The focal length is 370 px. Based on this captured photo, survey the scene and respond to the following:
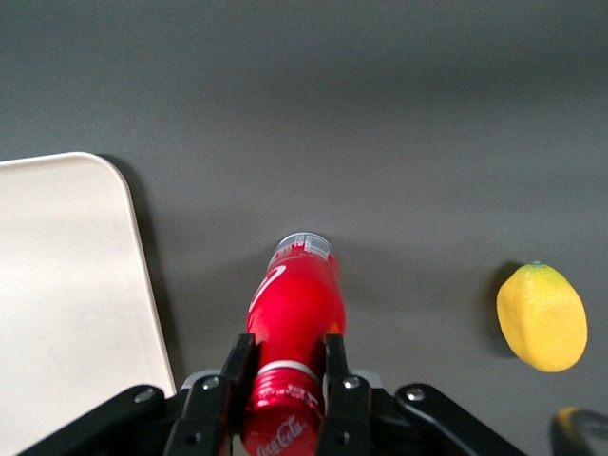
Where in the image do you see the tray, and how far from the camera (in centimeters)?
[57, 286], 29.7 centimeters

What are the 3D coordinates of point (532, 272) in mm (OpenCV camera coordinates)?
(165, 32, 267)

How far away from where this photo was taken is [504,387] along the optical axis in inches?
12.15

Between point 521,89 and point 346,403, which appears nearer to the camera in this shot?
point 346,403

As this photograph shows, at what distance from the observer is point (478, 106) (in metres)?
0.273

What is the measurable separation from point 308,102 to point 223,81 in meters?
0.065

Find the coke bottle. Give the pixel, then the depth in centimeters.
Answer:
[293,324], 15.0 centimeters

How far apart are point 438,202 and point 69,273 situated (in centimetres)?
30.1

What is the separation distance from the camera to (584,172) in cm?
28.0

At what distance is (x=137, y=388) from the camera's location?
107 mm

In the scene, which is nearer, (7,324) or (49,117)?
(49,117)

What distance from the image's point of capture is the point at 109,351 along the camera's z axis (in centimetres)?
30.6

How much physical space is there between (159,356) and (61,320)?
86 mm

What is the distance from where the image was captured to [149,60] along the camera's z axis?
0.889 ft

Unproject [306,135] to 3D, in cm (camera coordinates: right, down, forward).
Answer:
(-0.1, -7.1, 27.8)

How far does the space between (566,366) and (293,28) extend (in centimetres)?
31.4

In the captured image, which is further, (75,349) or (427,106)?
(75,349)

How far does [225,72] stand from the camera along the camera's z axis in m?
0.272

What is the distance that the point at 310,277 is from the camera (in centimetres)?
17.9
